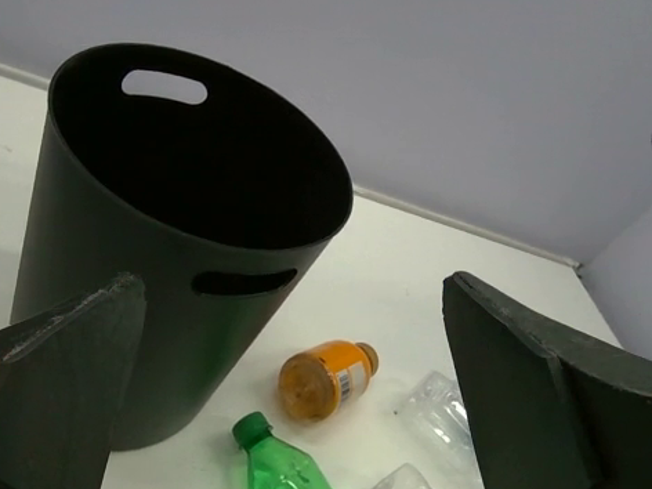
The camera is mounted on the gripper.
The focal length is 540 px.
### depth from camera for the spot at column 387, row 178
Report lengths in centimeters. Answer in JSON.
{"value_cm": 89.3}

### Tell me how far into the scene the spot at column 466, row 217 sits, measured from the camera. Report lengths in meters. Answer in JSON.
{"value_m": 0.978}

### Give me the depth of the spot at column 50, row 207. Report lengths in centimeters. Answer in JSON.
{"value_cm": 28.9}

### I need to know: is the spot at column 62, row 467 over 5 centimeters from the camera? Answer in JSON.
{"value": true}

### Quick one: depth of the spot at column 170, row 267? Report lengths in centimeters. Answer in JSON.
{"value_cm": 27.2}

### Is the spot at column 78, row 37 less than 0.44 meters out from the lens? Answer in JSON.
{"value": false}

